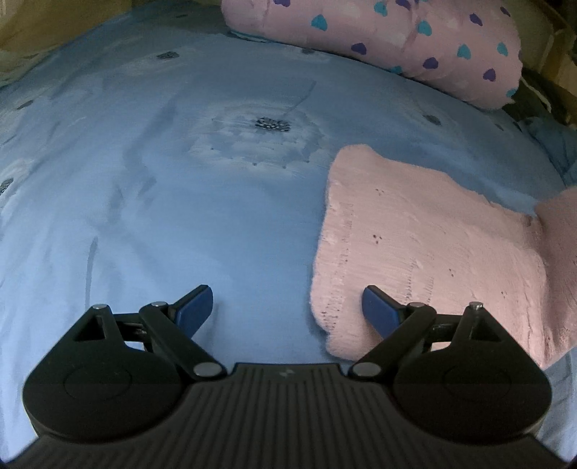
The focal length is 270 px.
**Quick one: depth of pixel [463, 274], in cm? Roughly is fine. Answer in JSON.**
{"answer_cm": 20}

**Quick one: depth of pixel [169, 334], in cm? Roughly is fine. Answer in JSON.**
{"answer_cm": 8}

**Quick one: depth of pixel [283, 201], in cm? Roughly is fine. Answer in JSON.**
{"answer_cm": 25}

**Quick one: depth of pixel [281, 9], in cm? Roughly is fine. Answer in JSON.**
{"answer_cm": 50}

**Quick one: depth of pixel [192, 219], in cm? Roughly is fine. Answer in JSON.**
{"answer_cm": 22}

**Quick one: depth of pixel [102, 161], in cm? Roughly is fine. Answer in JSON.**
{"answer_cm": 25}

